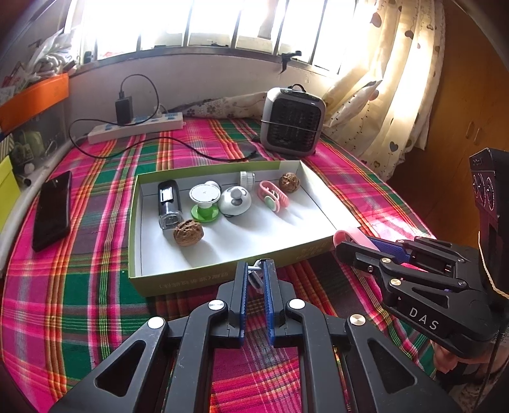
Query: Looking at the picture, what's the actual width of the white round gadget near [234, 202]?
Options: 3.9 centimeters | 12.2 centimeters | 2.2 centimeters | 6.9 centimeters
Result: 3.9 centimeters
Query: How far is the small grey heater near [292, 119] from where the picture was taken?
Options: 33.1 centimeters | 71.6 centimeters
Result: 33.1 centimeters
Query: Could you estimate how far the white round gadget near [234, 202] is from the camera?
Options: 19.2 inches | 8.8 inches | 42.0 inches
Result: 8.8 inches
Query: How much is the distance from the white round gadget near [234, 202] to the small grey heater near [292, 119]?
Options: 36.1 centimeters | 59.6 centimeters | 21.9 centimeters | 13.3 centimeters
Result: 21.9 centimeters
